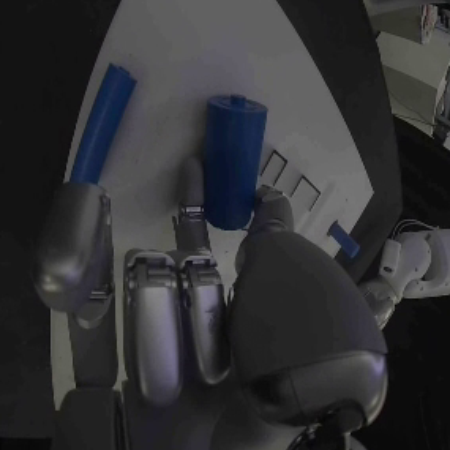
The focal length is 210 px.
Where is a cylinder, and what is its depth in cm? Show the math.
Location: (228, 153)
Opposite edges: (202, 159), (259, 165)
Apparent size = √((259 - 202)² + (165 - 159)²) = 57 px
True size ≈ 3.1 cm
Distance from the camera = focal length × true size / apparent size = 210 × 3.1 / 57 = 11.4 cm
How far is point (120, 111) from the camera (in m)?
0.083
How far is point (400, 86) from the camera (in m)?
0.976
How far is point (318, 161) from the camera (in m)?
0.198
